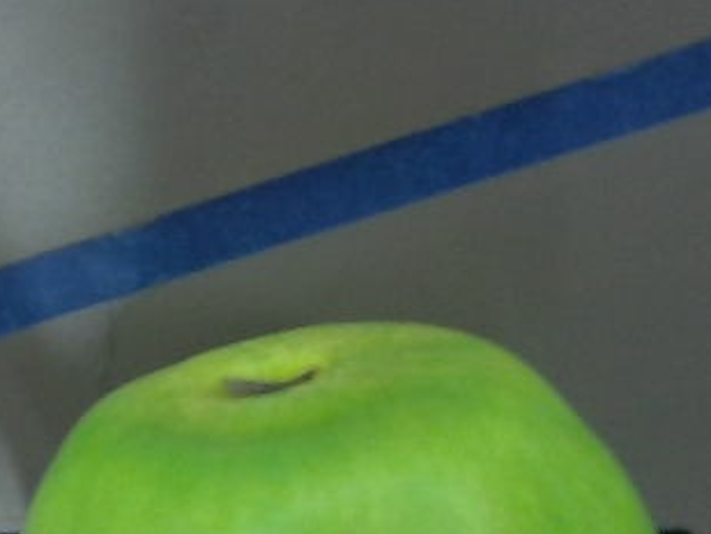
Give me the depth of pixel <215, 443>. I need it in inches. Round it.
About 5 in
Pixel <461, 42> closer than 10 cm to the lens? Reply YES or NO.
NO
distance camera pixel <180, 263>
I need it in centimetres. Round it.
About 16 cm
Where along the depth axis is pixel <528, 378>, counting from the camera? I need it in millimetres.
About 154 mm
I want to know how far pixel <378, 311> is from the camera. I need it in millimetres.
About 168 mm
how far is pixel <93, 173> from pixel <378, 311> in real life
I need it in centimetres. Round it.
About 5 cm
